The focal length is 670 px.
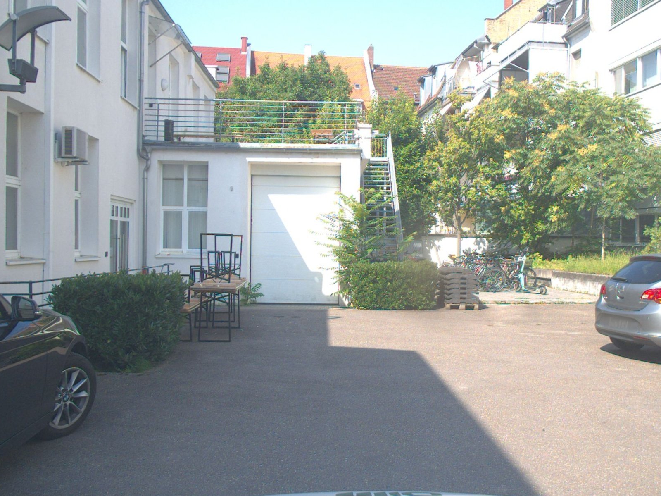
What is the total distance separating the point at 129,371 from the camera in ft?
24.9

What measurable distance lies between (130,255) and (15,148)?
586 cm

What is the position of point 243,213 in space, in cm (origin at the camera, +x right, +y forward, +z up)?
(-227, 1763, 87)

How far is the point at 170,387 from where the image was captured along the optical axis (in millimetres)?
6902

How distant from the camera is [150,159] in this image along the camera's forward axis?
57.5ft

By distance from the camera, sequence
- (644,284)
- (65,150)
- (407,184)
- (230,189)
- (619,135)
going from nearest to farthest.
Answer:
(644,284) → (65,150) → (230,189) → (619,135) → (407,184)

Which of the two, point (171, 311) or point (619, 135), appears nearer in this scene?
point (171, 311)

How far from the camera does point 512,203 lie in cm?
2520

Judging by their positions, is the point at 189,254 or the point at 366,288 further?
the point at 189,254

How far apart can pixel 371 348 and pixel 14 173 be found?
6820 millimetres

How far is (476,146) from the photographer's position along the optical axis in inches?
948

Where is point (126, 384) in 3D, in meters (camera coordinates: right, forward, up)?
(-2.12, 7.01, -1.35)

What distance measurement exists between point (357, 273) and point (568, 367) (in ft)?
25.5

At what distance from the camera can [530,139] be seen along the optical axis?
90.9 feet

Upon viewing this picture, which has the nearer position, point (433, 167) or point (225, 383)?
point (225, 383)

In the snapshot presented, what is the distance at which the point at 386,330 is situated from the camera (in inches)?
469

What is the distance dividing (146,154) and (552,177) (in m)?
14.1

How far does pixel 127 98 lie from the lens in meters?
17.2

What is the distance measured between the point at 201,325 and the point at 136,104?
299 inches

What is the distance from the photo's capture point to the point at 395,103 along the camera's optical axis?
3075 centimetres

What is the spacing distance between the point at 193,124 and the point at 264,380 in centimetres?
2027

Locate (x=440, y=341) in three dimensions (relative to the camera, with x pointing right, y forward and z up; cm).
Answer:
(176, 1063, -143)

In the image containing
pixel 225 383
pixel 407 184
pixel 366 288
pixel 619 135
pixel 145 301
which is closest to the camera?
pixel 225 383
